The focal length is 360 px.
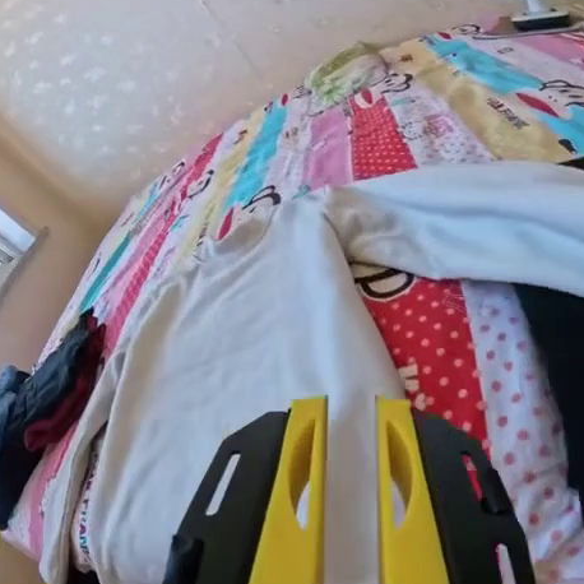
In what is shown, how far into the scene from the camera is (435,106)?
66.2 centimetres

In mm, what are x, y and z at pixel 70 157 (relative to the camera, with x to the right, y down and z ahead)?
(-1190, -800, 1761)

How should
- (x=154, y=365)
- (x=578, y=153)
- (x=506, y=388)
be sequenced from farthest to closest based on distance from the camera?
(x=154, y=365), (x=578, y=153), (x=506, y=388)

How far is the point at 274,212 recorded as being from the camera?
660 millimetres

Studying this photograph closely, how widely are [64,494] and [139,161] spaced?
1.692m

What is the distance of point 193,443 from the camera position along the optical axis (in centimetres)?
37.9

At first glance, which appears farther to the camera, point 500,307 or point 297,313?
point 297,313

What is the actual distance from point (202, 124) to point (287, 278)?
1.435 meters

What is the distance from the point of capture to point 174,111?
5.233 ft

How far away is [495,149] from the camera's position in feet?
1.529

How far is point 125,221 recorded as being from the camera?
1583 mm

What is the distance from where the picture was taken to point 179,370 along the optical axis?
49.7 cm

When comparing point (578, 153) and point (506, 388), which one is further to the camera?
point (578, 153)

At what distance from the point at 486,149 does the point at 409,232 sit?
0.697 ft

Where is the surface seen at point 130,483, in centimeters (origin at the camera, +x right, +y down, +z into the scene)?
(-21.3, 22.4, 38.3)

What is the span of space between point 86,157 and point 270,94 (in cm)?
101.5

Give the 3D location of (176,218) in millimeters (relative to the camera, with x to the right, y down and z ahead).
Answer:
(-344, -231, 1075)

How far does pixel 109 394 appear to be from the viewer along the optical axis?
1.778 ft

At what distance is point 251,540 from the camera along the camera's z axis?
6.1 cm

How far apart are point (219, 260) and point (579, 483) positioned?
0.611 metres

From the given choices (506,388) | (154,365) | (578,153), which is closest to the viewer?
(506,388)

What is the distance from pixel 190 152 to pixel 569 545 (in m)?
1.922

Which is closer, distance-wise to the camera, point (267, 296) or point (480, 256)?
point (480, 256)
